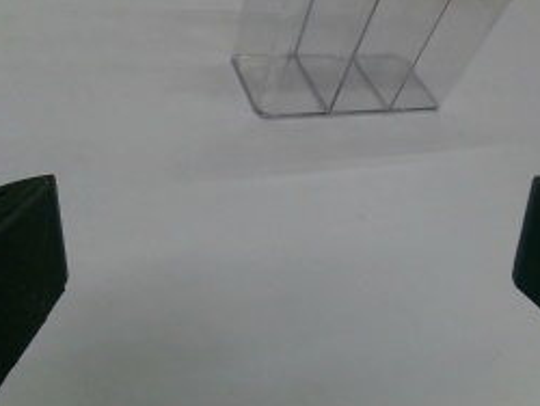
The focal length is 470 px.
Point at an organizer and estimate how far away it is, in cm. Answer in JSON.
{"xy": [374, 5], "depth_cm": 22.5}
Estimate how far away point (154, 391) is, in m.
0.154
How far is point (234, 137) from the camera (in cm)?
24.3
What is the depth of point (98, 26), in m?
0.280
